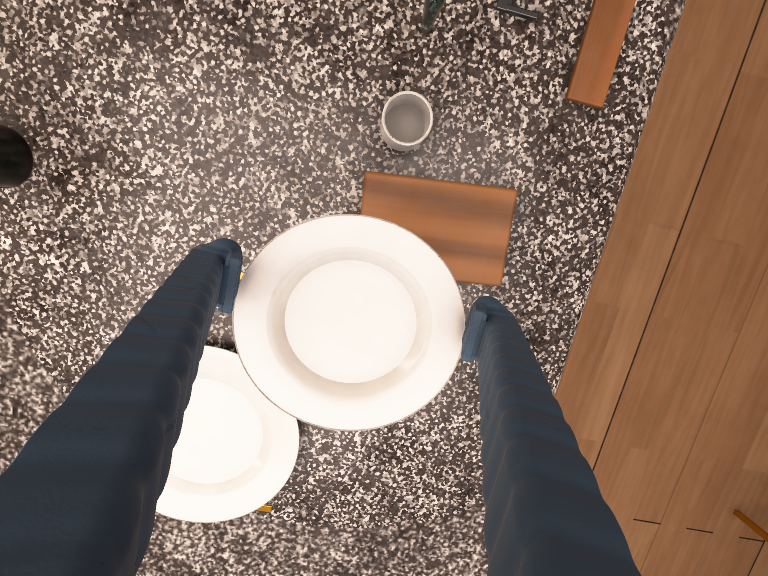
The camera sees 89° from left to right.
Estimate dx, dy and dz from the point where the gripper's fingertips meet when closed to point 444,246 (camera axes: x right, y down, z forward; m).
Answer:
(0.101, -0.063, 0.214)

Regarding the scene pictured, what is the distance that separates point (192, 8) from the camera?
46.9 centimetres

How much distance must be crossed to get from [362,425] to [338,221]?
0.559 ft

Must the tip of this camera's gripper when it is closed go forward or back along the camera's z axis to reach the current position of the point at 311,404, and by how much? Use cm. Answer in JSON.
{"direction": "forward", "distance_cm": 2.2}

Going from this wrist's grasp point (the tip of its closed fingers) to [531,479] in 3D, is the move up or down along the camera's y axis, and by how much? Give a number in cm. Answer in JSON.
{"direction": "down", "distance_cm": 3.9}

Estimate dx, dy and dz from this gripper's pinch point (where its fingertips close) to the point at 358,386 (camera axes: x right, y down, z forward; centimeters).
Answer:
(0.0, 7.5, 2.9)

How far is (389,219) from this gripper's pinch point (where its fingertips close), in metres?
0.227

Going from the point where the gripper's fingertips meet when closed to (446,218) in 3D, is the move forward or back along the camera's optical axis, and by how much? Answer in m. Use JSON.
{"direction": "forward", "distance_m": 0.207}

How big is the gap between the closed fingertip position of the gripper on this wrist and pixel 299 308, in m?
0.049

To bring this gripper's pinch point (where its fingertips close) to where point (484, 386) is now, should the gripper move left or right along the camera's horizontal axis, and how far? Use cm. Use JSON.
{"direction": "right", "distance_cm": 7.2}

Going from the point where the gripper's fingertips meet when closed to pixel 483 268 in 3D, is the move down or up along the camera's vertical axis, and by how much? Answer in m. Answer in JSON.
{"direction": "up", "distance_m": 0.034}

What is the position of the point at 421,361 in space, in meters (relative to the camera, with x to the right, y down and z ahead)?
(0.030, 0.059, 0.317)

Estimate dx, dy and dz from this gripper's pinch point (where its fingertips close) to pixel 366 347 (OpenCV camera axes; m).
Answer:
(0.007, 0.041, 0.023)

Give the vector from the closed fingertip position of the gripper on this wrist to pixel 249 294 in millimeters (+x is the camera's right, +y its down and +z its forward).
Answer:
(-80, -3, -6)

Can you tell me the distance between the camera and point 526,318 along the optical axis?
56.7 cm

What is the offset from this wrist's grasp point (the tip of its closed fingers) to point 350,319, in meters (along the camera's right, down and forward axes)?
(-0.006, 0.017, 0.015)

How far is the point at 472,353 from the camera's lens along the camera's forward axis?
273 mm

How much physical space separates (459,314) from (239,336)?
0.171 m

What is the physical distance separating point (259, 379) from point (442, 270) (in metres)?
0.169

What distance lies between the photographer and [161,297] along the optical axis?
159mm
